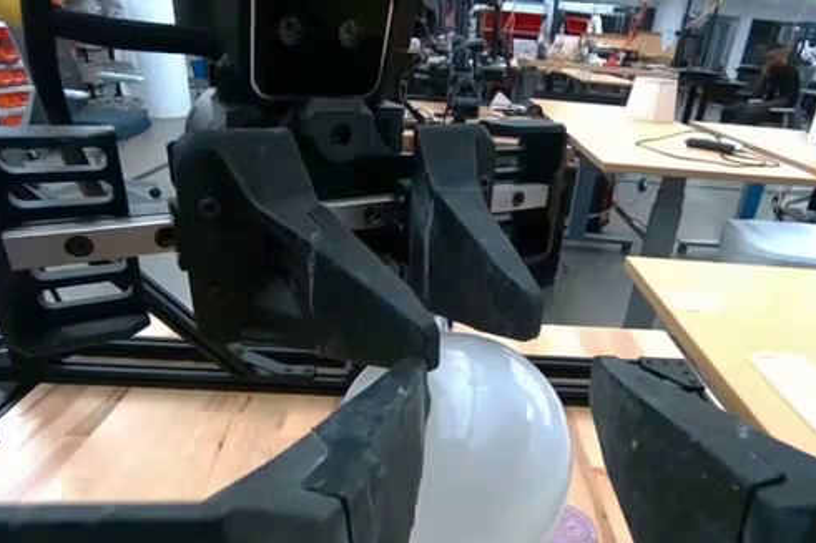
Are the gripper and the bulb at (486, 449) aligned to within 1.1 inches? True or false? True.
